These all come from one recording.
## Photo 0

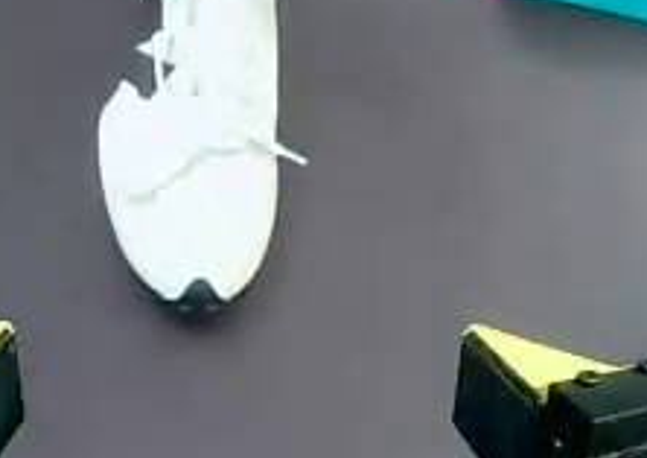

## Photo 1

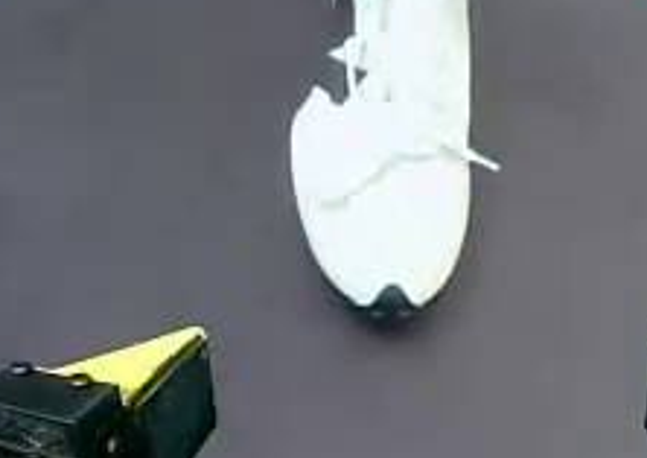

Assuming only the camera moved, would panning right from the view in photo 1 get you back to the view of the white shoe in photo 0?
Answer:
Yes
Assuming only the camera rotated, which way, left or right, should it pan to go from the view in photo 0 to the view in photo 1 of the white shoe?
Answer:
Left
